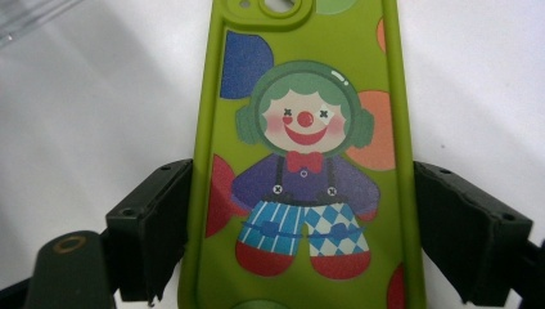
At what distance from the camera does the surface at <301, 296> appear?
Options: 76 mm | 119 mm | 187 mm
Answer: 76 mm
Does the surface at <325, 205> fall at a range of less than 40 mm from the camera?
Options: Yes | No
Answer: No
Depth reading at the surface at <526, 147>?
Options: 63 mm | 183 mm | 107 mm | 312 mm
Answer: 107 mm
The surface at <438, 255> vs the surface at <180, 49>: is the first one nearer the camera?
Options: No | Yes
Answer: Yes
I'd like the distance from the camera to the surface at <354, 189>.
Options: 82 mm | 19 mm | 40 mm
Answer: 82 mm
Depth reading at the surface at <225, 290>?
Options: 167 mm | 77 mm
Answer: 77 mm
